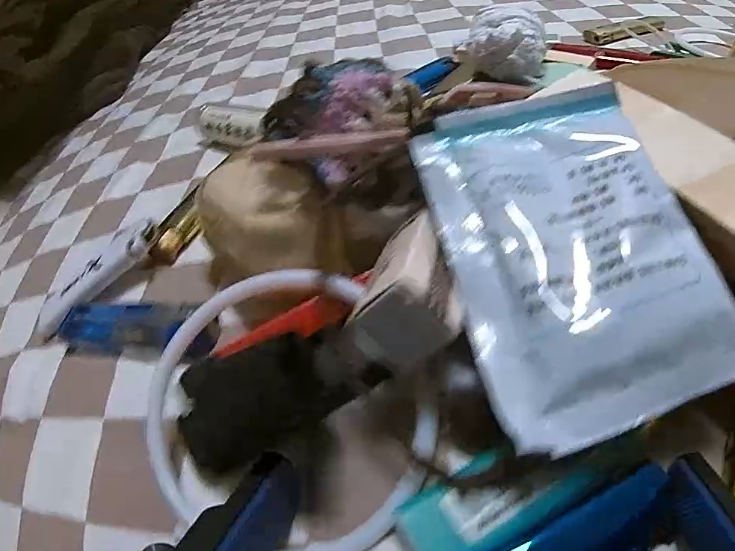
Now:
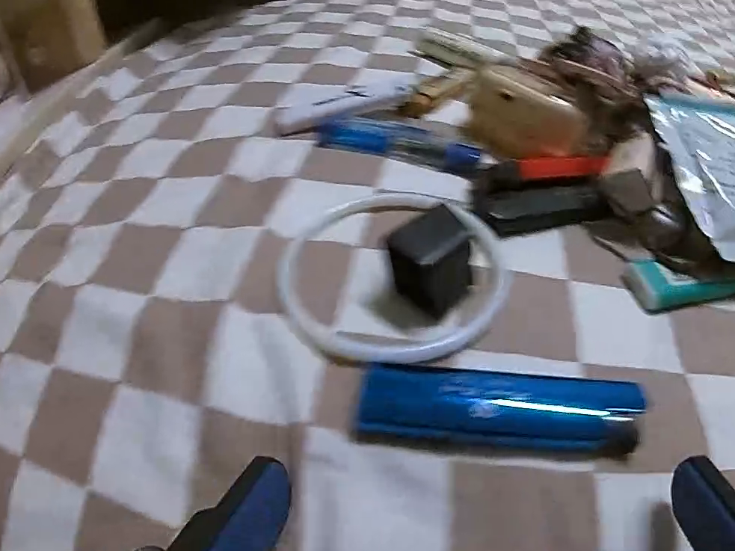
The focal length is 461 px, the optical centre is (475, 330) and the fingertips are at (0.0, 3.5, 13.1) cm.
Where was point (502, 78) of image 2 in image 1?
[215, 189]
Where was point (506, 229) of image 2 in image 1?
[221, 465]
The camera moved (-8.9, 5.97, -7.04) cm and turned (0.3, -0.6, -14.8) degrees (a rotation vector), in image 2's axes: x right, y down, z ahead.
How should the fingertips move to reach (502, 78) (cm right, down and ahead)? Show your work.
Same point in image 1: (215, 189)
Lens distortion: too large to triangulate
Depth ~ 21.0 cm
Right of the camera ~ 1.4 cm
Down from the camera ~ -12.9 cm
Offset = (right, down, depth) - fingertips = (1.4, -12.9, 21.0) - (0.0, 3.5, 13.1) = (1.4, -16.4, 7.9) cm
Would the fingertips close on that exact spot? no
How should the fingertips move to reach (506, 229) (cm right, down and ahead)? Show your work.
Same point in image 1: (221, 465)
Lens distortion: too large to triangulate
Depth ~ 18.0 cm
Right of the camera = (x - centre x) * depth / focal length = (506 - 475) * 18.0 / 461 = 1.2 cm
Down from the camera = (y - centre y) * depth / focal length = (229 - 330) * 18.0 / 461 = -3.9 cm
Offset = (right, down, depth) - fingertips = (1.2, -3.9, 18.0) - (0.0, 3.5, 13.1) = (1.2, -7.4, 4.9) cm
Would the fingertips close on that exact spot? no
